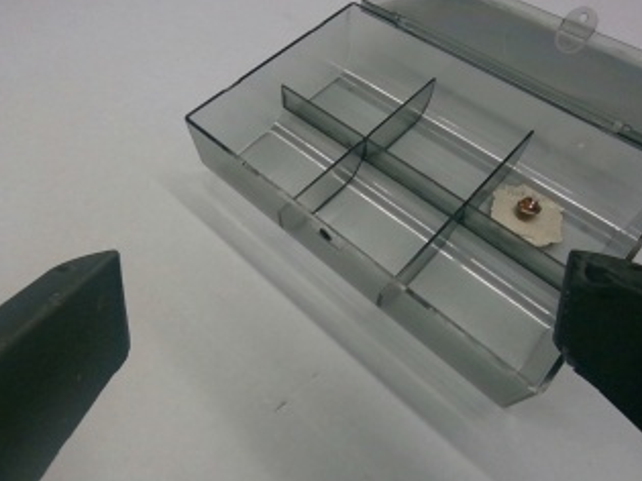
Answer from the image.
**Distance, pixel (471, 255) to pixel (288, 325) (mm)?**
92 mm or so.

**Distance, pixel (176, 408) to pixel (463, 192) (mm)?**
172 mm or so.

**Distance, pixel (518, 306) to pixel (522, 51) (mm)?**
180 mm or so.

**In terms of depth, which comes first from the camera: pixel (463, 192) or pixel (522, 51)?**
Pixel (463, 192) is in front.

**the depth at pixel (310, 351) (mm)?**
Looks like 194 mm.

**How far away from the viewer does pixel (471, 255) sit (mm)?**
213 mm.

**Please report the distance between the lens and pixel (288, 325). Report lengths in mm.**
About 200 mm from the camera.

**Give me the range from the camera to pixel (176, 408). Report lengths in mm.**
Close to 182 mm.

